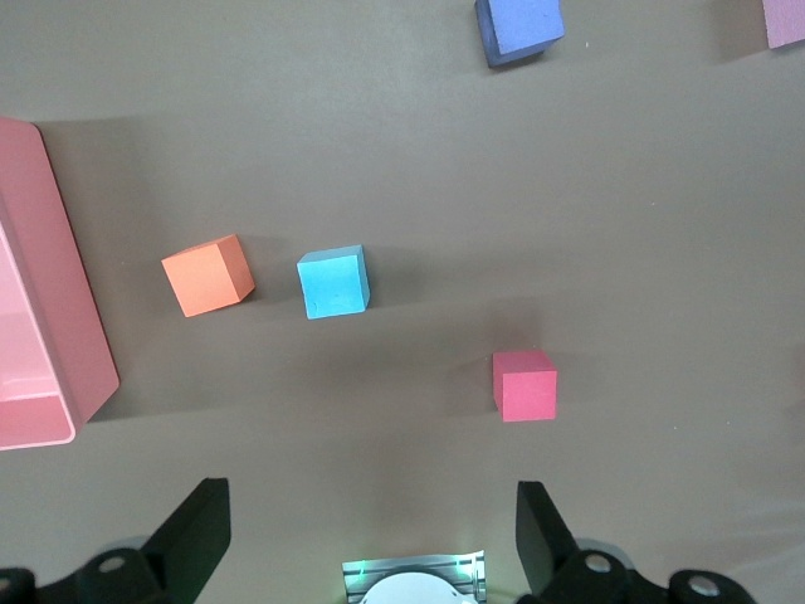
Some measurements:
<question>If the camera image is displayed rotated a half-turn, which side, right or left, would the orange cube at (x=210, y=276) be on relative to the blue block at (x=333, y=279)? Format: JSON</question>
<answer>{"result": "right"}</answer>
<question>If I flick the orange cube at (x=210, y=276) sideways toward whichever left-or-right border of the image is closest, does it go right or left? Format: JSON</question>
<answer>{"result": "left"}</answer>
